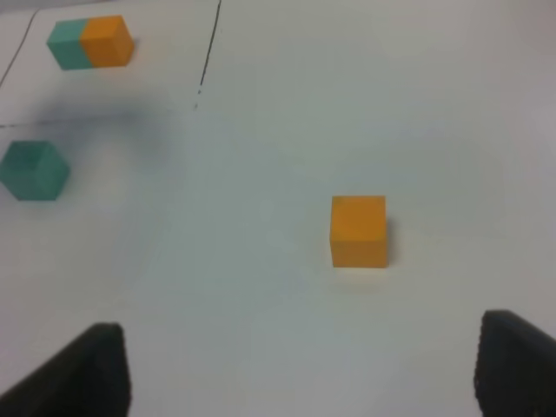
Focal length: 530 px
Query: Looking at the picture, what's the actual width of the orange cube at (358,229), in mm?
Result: roughly 40 millimeters
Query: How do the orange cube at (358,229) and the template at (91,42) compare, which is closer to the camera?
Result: the orange cube
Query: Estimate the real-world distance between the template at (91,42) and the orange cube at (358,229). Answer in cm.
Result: roughly 38.7 centimeters
